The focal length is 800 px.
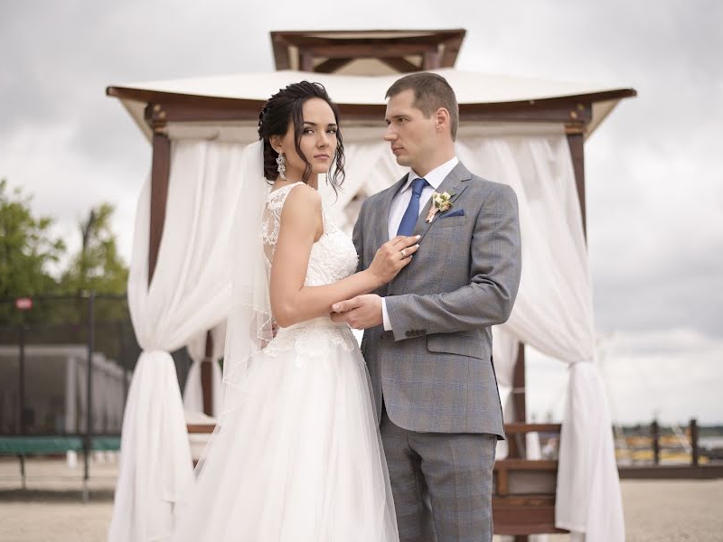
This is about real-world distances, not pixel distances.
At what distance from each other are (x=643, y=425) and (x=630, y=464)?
314cm

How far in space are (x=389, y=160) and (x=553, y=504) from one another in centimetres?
266

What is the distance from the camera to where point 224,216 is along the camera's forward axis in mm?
5629

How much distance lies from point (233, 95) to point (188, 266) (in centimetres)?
123

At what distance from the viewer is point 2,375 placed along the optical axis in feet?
42.9

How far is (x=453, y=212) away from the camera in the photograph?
9.37ft

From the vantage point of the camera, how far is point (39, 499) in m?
10.3

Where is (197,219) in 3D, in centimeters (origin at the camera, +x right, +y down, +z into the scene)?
(-116, -37, 564)

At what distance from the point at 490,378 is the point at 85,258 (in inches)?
823

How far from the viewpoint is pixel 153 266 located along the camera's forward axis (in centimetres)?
560

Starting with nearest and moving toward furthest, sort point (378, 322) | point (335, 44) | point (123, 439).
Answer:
point (378, 322), point (123, 439), point (335, 44)

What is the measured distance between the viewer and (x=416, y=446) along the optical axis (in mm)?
2815

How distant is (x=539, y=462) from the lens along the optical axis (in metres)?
5.46

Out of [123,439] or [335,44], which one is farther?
[335,44]

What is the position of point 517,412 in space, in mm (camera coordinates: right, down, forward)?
(1294, 1175, 6661)

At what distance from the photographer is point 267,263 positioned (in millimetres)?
3044

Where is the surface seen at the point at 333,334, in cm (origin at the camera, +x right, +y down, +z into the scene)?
(-11, 24, 296)

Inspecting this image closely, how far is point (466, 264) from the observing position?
2837 mm

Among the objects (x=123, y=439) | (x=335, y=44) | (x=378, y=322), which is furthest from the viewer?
(x=335, y=44)

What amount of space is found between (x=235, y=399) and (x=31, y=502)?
8.08 m

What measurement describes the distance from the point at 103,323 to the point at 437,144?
8111 mm

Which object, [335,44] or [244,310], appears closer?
[244,310]

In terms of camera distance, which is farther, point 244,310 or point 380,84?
point 380,84
